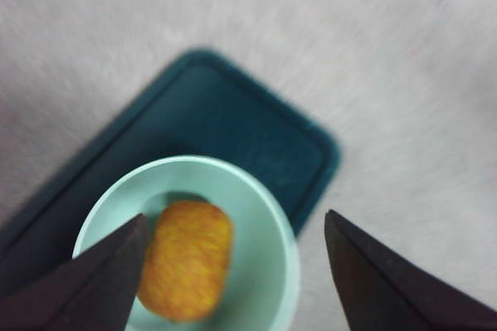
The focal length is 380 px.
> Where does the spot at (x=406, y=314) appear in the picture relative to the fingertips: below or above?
below
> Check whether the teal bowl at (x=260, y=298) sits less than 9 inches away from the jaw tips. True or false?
true
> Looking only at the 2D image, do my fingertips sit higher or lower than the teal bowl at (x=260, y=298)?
higher
